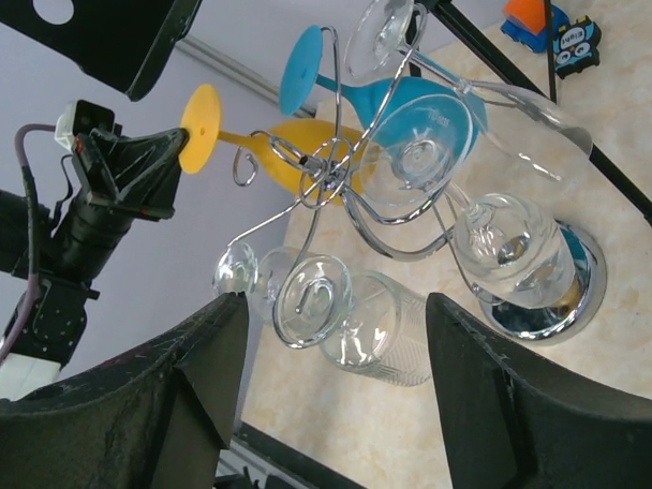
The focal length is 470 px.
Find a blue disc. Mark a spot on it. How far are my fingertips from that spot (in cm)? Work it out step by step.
Where the fingertips would meet: pixel (333, 298), depth ≈ 14.9 cm
Blue disc: pixel (299, 76), depth ≈ 37.3 cm
Forward = object depth - fingertip depth = 37.3 - 14.9 = 22.4 cm
Right of the fingertips ≈ -3.3 cm
Down from the fingertips ≈ -14.8 cm
Total distance = √(forward² + right² + down²) = √(22.4² + (-3.3)² + (-14.8)²) = 27.0 cm
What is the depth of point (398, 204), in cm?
25.2
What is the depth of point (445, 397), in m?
0.121
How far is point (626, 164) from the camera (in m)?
0.497
